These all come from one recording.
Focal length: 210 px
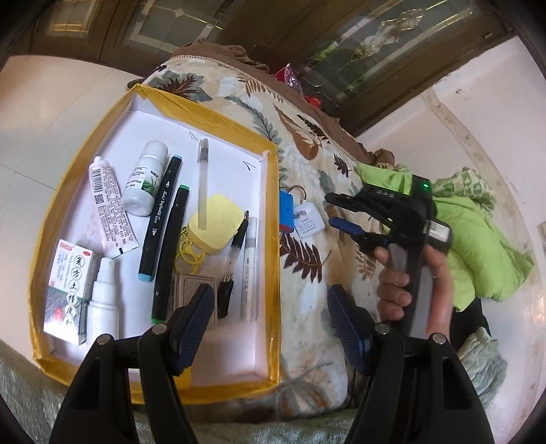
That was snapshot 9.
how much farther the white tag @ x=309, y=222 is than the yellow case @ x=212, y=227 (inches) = 4.3
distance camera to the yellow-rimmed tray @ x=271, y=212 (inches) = 10.1
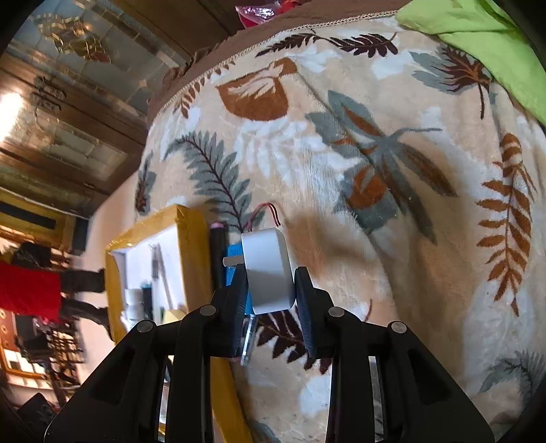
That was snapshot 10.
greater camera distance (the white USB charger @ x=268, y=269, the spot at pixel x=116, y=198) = spot at pixel x=116, y=198
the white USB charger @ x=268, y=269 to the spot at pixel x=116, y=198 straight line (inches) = 75.4
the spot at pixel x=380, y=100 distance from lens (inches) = 6.5
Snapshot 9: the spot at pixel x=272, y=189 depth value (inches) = 10.6
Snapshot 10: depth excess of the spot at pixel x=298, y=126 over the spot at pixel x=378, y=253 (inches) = 2.0
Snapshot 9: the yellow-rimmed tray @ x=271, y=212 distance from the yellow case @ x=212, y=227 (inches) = 3.2
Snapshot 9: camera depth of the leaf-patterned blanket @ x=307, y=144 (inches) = 16.6
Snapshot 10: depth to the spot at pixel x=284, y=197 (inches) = 7.4
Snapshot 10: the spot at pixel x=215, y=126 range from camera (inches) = 9.6
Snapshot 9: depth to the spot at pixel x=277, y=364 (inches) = 6.9
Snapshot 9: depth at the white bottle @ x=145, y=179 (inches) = 6.5
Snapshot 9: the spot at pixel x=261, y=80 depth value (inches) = 18.2
